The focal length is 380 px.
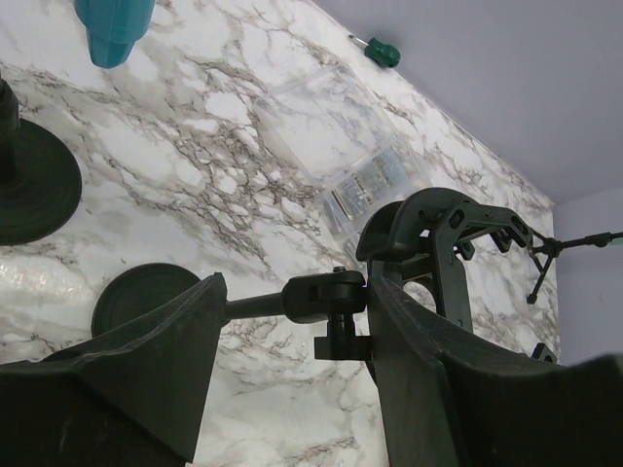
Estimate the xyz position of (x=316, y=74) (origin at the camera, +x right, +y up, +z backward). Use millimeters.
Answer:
(4, 240, -557)

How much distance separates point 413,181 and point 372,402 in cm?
35.3

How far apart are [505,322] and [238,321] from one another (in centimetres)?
54.9

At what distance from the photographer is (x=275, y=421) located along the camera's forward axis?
411mm

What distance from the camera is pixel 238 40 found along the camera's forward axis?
48.5 cm

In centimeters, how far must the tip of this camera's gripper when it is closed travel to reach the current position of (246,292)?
28.4

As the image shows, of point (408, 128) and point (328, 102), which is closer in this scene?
point (328, 102)

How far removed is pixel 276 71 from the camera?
1.684 ft

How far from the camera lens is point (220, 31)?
47.2 cm

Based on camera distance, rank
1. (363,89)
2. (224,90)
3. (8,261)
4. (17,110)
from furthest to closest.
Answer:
(363,89) > (224,90) > (8,261) > (17,110)

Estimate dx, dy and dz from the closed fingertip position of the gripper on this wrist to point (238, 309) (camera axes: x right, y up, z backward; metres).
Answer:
(-0.037, -0.023, -0.072)

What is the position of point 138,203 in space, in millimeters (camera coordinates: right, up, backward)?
(-172, 34, -373)

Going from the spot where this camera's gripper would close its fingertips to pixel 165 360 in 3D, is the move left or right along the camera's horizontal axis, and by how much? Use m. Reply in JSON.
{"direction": "left", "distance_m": 0.029}

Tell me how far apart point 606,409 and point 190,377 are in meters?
0.099

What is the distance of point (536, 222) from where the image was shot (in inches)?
35.03

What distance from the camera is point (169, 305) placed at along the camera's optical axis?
11.0 centimetres

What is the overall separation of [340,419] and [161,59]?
0.464 m

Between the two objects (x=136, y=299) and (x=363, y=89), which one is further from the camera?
(x=363, y=89)

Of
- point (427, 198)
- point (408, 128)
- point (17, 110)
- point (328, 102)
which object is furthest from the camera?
point (408, 128)

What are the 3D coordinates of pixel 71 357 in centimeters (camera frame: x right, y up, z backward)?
(-4.8, -2.3, -7.4)

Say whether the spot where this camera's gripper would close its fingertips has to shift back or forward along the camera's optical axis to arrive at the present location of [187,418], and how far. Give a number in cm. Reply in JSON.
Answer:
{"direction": "back", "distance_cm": 4.4}

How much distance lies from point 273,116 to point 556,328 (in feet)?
2.526

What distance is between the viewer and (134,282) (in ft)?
1.136

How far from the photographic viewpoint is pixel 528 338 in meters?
0.757

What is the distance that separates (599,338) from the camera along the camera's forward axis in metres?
0.812

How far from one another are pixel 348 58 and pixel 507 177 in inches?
18.58

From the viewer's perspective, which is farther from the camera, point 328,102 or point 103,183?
point 328,102
